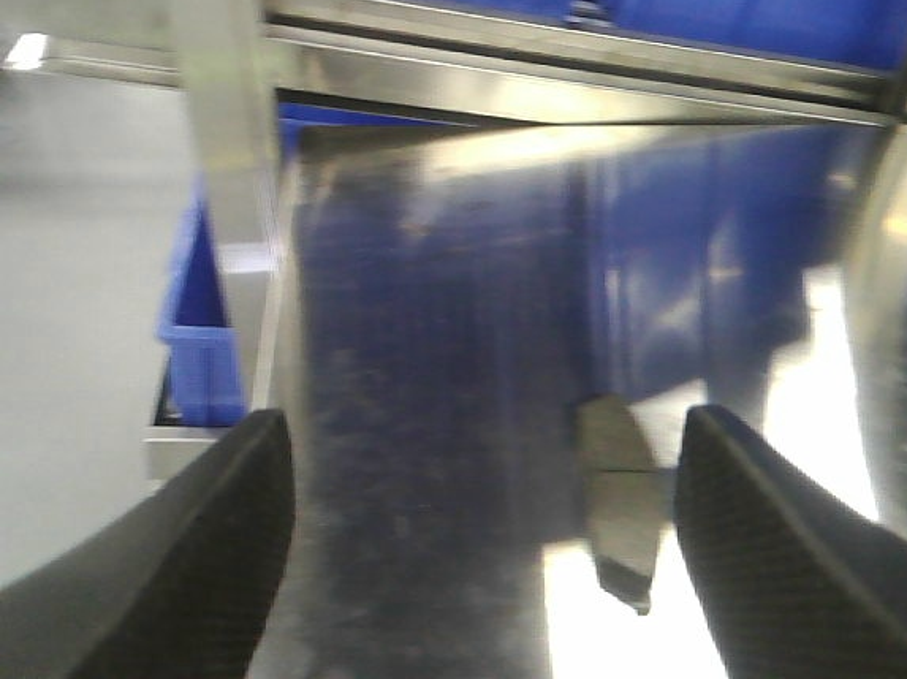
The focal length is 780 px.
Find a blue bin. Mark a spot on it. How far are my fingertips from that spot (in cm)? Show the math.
Where the fingertips would meet: at (486, 460), depth ≈ 12.0 cm
Blue bin: at (206, 385), depth ≈ 94.6 cm
Ahead = object depth - fingertip depth = 94.6 - 12.0 = 82.6 cm
Right of the fingertips ≈ -33.6 cm
Down from the fingertips ≈ 11.5 cm
Straight-line distance = sqrt(ahead^2 + right^2 + down^2) = sqrt(82.6^2 + (-33.6)^2 + 11.5^2) = 89.9 cm
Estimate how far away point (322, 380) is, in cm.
41.5
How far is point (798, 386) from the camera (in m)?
0.43
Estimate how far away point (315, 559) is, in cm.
33.3
